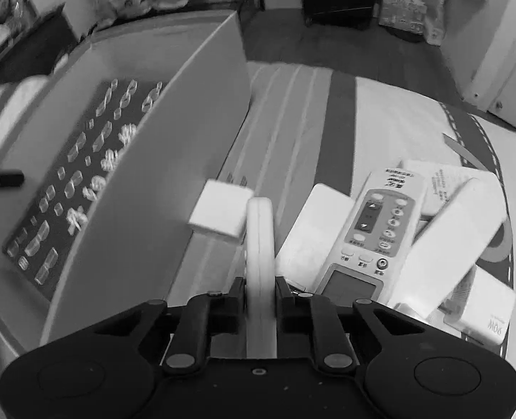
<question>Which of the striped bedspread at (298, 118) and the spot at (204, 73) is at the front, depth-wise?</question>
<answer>The spot at (204, 73) sits closer.</answer>
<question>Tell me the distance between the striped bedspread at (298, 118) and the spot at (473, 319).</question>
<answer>23.8 cm</answer>
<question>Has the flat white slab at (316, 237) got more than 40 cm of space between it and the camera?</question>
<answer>Nope.</answer>
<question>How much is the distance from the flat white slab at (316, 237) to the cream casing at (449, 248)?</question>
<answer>That's roughly 11.0 cm.</answer>
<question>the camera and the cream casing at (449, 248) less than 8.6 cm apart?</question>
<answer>Nope.</answer>
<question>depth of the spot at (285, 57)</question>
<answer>The spot at (285, 57) sits about 100.3 cm away.</answer>
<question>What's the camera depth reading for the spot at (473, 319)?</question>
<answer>It's roughly 13.5 cm from the lens.</answer>
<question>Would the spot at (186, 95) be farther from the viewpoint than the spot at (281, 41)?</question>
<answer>Nope.</answer>
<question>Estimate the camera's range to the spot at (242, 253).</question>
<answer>It's roughly 19.4 cm from the lens.</answer>
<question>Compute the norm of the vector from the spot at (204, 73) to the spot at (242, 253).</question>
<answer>About 13.5 cm, straight-line.</answer>
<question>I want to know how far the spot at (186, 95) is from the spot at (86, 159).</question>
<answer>They're about 16.6 cm apart.</answer>
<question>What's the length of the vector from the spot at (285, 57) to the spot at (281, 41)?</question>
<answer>About 15.3 cm, straight-line.</answer>
